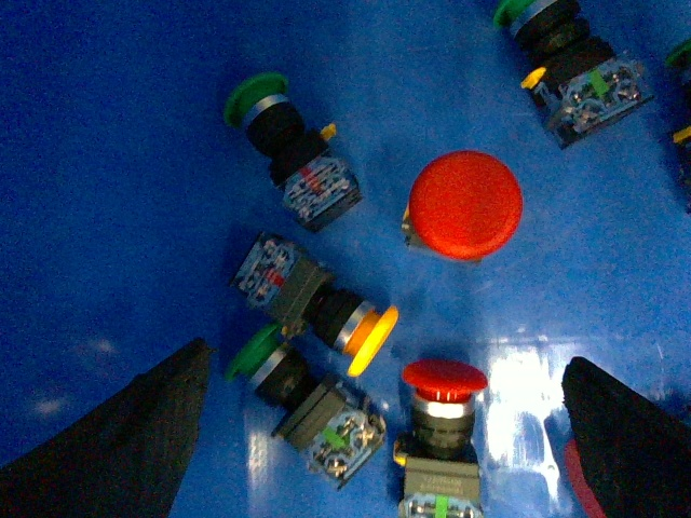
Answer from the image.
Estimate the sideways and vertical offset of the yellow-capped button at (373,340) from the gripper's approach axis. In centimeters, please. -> 0.3 to the right, 5.2 down
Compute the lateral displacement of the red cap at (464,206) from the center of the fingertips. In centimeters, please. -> 3.0 to the right
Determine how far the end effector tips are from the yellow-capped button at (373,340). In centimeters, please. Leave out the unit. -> 8.4
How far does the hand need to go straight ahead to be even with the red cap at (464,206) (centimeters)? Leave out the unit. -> 5.4
